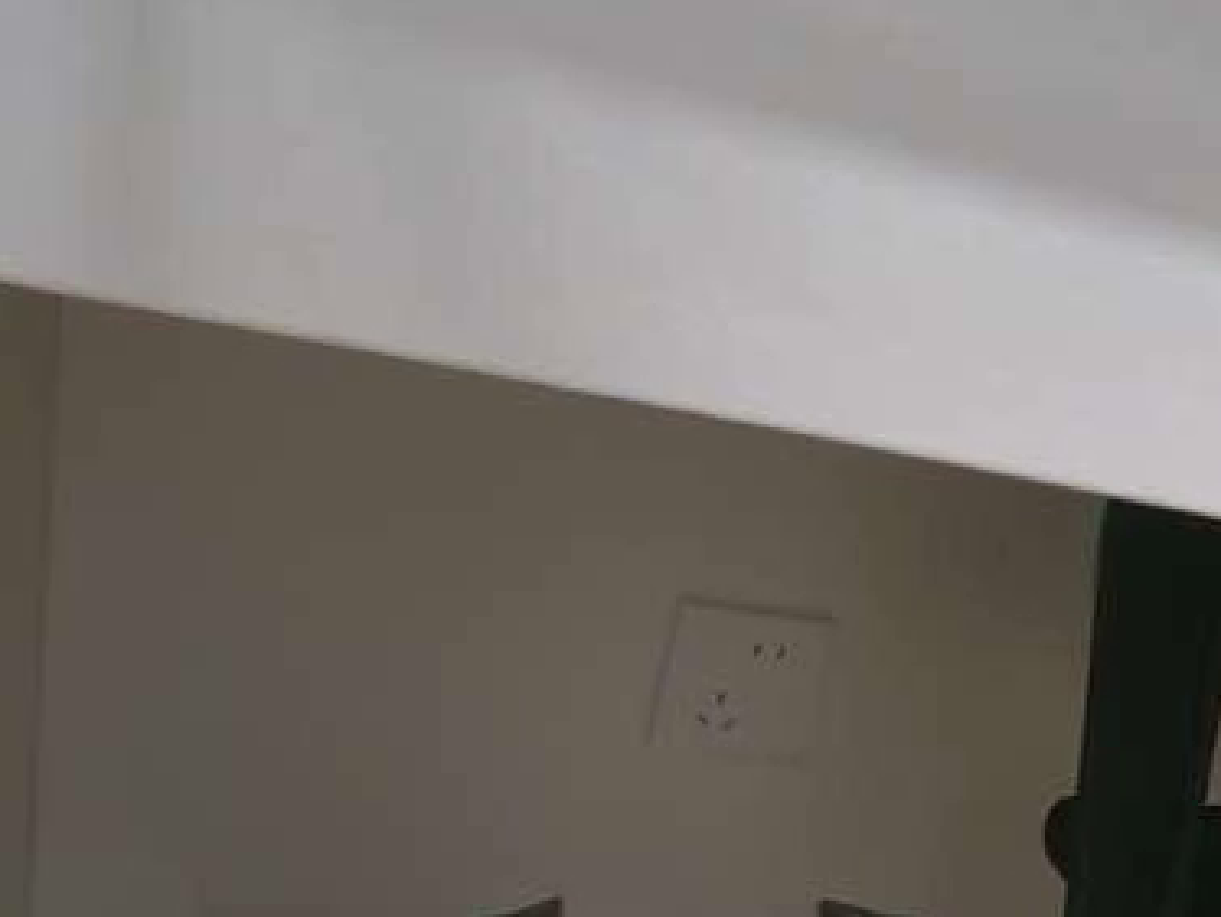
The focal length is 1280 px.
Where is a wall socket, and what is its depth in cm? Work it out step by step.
Pixel: (739, 680)
Opposite edges: (659, 672), (825, 689)
Span in the image = sqrt((825 - 659)^2 + (689 - 672)^2) = 167 px
Physical span: about 8.9 cm
Depth = focal length * physical span / span in the image = 1280 * 8.9 / 167 = 68.2 cm
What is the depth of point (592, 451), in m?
0.61
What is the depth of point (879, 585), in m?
0.66
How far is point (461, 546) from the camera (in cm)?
61.2
